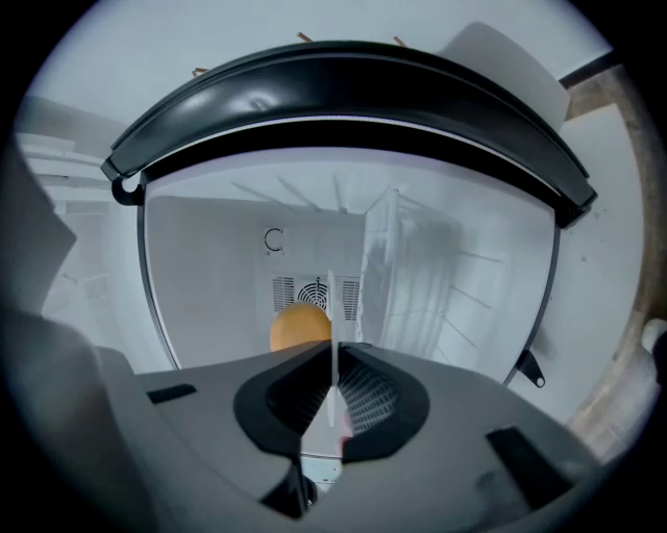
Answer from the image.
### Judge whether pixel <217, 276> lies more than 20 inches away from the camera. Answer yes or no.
No.

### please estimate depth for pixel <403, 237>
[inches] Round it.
11

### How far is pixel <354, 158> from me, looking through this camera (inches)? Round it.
3

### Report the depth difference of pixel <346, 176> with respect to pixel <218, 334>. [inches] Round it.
-4

